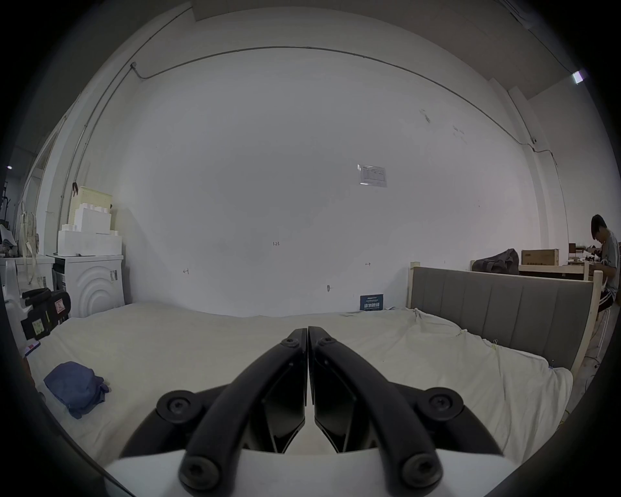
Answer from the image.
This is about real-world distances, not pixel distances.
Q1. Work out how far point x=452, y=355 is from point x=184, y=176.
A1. Approximately 181.7 cm

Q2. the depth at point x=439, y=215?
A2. Approximately 127.9 cm

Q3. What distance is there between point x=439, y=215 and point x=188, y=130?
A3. Approximately 218.3 cm

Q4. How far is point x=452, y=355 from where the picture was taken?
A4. Approximately 46.9 cm

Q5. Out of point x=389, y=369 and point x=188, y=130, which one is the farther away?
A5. Point x=188, y=130

